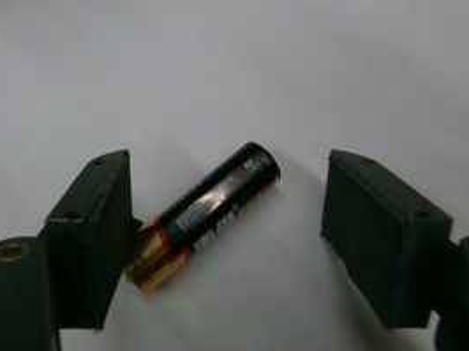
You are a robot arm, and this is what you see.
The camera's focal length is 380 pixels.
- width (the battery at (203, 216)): 0.013 metres
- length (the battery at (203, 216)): 0.050 metres
